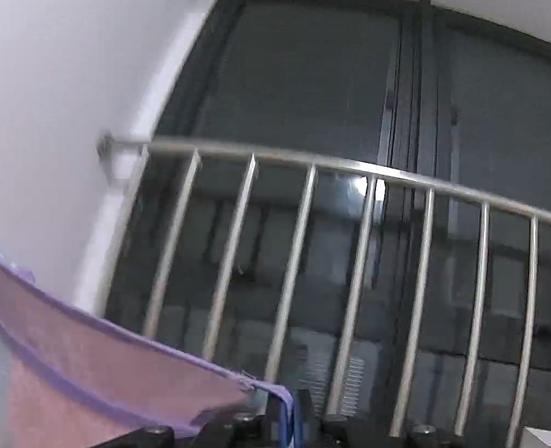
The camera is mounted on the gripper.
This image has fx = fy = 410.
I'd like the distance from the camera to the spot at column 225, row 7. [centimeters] ~130.5 cm.
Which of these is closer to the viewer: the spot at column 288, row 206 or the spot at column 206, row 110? The spot at column 288, row 206.
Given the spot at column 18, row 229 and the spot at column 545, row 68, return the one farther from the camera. The spot at column 545, row 68.
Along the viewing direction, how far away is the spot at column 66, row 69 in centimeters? ~76.8 cm.
